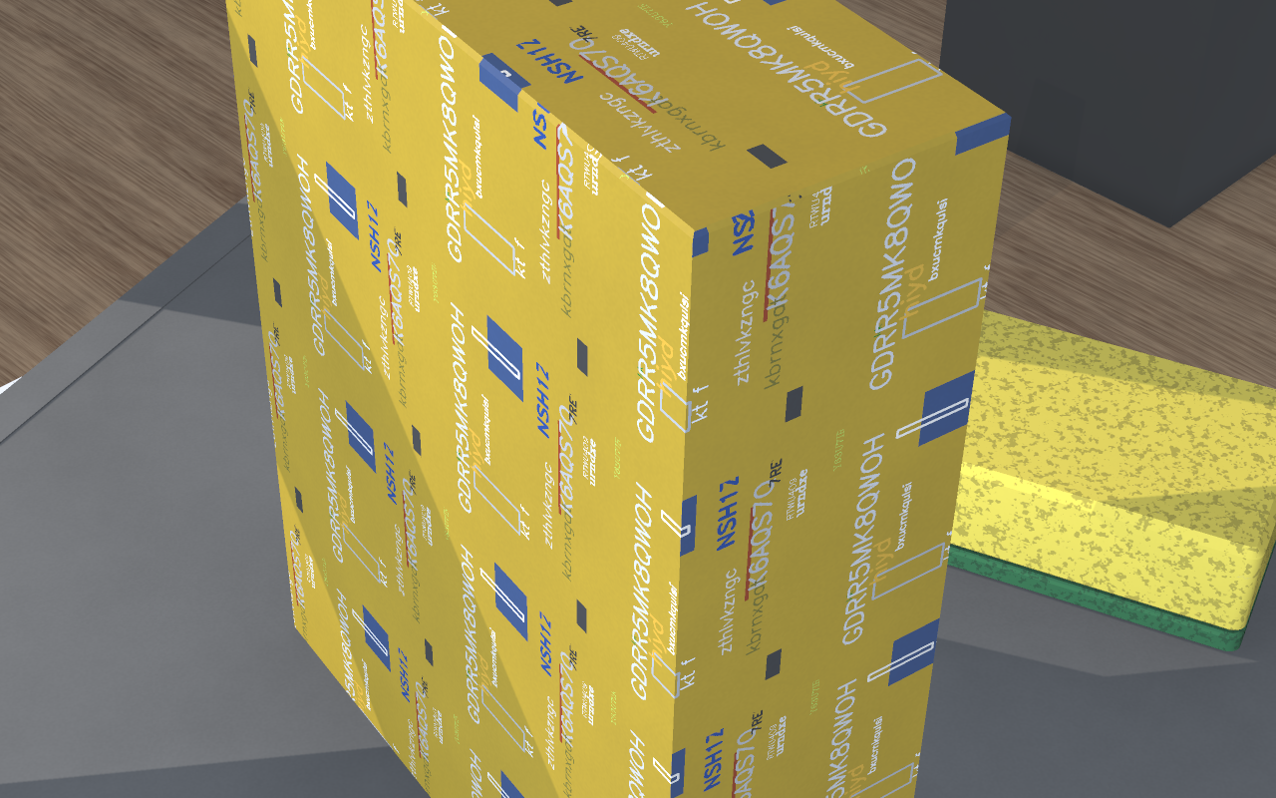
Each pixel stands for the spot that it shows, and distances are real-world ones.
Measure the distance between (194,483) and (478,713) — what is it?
0.502ft

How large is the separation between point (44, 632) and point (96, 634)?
1.2 centimetres

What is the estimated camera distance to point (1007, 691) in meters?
0.512

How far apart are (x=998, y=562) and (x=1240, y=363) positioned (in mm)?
2192

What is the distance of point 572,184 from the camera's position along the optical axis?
0.329m

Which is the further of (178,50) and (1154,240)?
(178,50)

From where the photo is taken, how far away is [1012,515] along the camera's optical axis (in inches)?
20.71

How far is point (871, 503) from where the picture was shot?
1.196 ft

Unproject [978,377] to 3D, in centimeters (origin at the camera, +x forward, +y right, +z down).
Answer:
(55.1, 8.4, -0.5)

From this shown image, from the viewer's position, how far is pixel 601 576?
0.369 m

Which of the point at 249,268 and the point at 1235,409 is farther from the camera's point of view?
the point at 249,268

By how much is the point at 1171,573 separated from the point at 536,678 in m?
0.178

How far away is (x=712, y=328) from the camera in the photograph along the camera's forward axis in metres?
0.318

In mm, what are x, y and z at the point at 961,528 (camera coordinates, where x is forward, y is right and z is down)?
(535, 78, 31)

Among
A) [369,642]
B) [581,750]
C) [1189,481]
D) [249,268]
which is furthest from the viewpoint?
[249,268]

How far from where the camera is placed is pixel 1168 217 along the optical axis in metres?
2.843

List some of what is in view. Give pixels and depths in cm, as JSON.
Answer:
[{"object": "sponge", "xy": [1117, 481], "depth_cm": 52.1}]

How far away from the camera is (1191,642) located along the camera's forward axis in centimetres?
52.6
